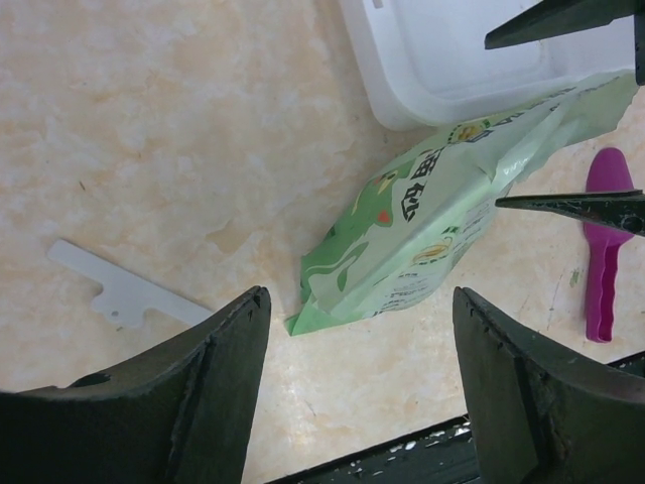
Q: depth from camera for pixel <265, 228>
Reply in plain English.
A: Close to 43.3 centimetres.
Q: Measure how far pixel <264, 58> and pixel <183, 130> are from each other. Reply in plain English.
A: About 10.6 centimetres apart.
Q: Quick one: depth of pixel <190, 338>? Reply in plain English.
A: The camera is 10.1 centimetres from pixel <190, 338>.
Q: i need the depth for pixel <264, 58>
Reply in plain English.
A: About 43.4 centimetres.
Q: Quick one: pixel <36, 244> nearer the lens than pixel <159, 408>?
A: No.
